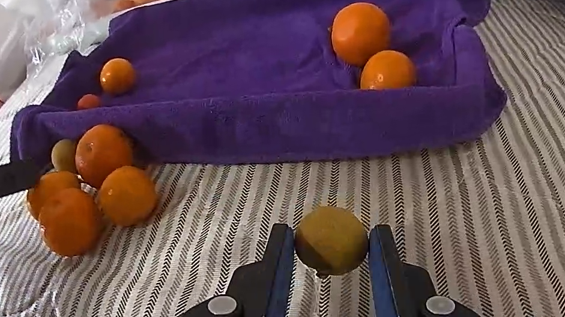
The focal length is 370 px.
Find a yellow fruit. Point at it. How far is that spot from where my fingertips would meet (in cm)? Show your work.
Where the fingertips would meet: at (334, 243), depth ≈ 12.9 cm
Yellow fruit: at (331, 241), depth ≈ 11.1 cm
Ahead = object depth - fingertip depth = 11.1 - 12.9 = -1.8 cm
Right of the fingertips ≈ -0.1 cm
Down from the fingertips ≈ -0.6 cm
Straight-line distance = √(ahead² + right² + down²) = √((-1.8)² + (-0.1)² + (-0.6)²) = 1.9 cm
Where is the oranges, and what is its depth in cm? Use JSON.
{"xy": [359, 33], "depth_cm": 22.9}
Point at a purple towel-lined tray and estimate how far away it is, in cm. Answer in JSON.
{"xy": [263, 124], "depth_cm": 19.0}
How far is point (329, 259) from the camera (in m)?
0.110
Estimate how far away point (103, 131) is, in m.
0.198
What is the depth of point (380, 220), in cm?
16.4
